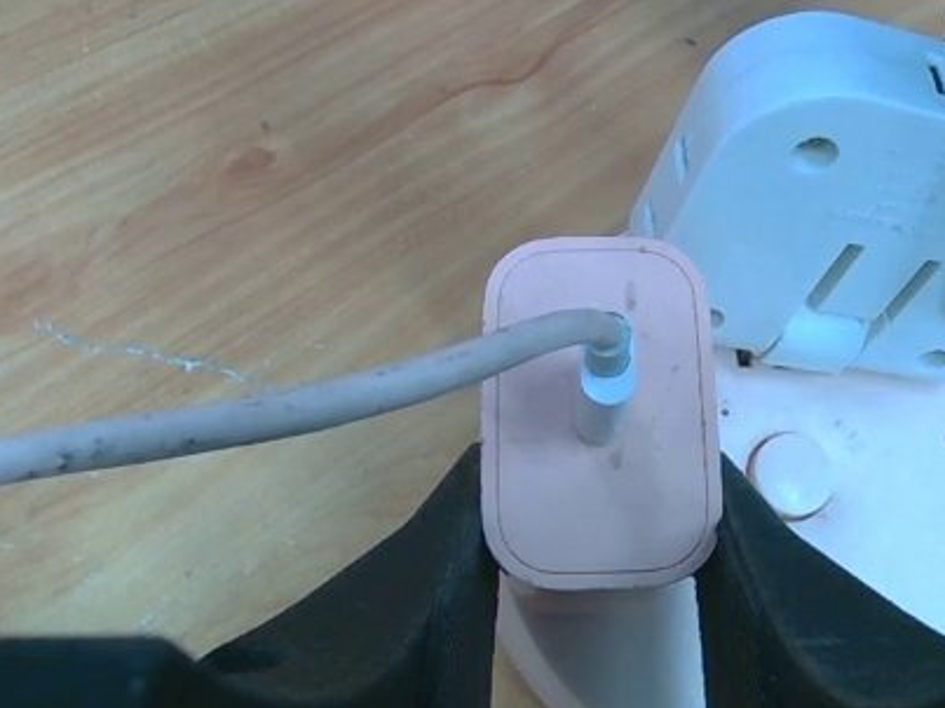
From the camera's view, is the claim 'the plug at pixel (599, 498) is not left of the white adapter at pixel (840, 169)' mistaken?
yes

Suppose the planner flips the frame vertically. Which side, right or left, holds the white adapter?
right

